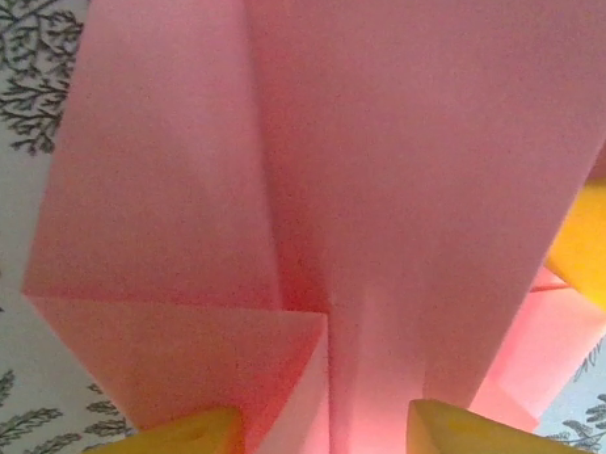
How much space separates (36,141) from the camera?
0.087 meters

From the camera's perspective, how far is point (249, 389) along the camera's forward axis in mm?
96

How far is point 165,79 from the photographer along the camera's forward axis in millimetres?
90

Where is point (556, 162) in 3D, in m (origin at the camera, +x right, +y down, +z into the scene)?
(0.055, -0.014, 0.109)

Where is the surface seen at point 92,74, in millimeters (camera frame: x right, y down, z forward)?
(-36, -26, 87)

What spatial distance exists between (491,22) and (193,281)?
0.253 feet

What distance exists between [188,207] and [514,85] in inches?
2.76

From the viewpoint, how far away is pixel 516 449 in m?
0.069

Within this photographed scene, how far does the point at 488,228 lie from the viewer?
0.361ft

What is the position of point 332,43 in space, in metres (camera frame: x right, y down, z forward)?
(0.006, -0.034, 0.097)

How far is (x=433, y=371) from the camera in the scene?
11.1 cm

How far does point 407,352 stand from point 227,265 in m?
0.043

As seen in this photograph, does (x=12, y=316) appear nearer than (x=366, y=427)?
Yes

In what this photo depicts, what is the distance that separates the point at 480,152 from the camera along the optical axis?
106 mm

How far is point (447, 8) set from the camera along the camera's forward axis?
0.099 m

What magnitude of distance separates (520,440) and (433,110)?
0.062 m

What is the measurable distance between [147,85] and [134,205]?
0.82 inches

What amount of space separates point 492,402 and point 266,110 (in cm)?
8.6

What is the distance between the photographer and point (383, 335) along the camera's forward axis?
0.353 feet
